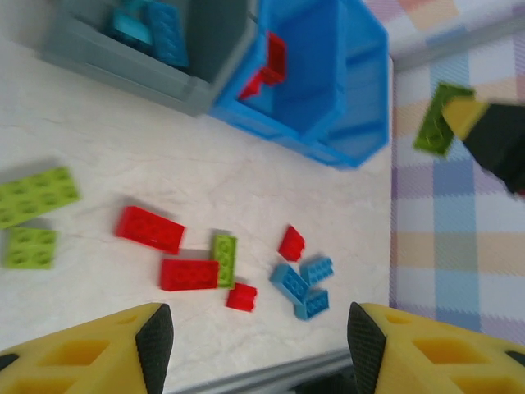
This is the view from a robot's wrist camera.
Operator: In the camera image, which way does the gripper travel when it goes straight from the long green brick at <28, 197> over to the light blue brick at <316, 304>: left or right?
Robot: right
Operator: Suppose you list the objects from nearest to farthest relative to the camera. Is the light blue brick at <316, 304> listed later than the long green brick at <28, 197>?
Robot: yes
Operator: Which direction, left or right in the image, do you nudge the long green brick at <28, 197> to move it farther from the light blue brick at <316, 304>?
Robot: left
